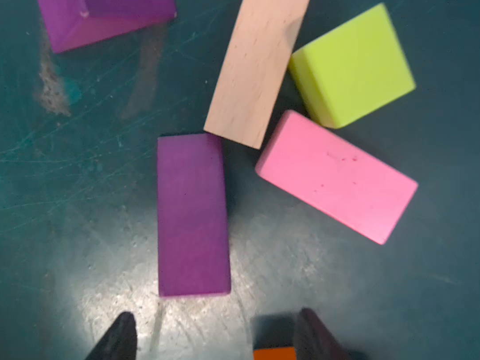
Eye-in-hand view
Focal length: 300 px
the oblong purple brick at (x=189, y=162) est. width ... 3 centimeters
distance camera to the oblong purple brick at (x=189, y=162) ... 12 centimeters
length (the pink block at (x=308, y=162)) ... 6 centimeters
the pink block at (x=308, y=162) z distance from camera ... 12 centimeters
